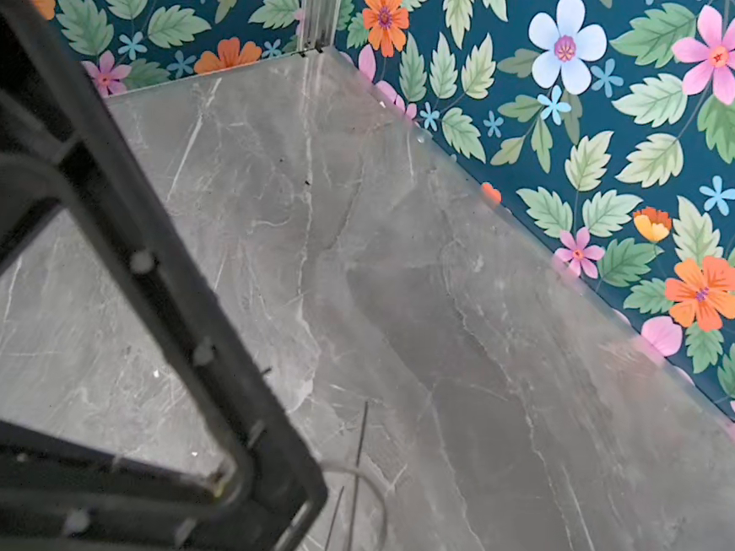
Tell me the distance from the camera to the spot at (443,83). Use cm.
70 cm

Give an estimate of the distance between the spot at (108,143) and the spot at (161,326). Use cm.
2 cm

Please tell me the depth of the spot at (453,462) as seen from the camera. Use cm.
46 cm

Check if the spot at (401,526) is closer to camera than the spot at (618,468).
yes

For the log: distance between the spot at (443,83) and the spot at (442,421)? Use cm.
41 cm

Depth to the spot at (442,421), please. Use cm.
48 cm

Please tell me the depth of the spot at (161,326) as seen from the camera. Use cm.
8 cm

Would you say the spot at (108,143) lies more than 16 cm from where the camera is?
no

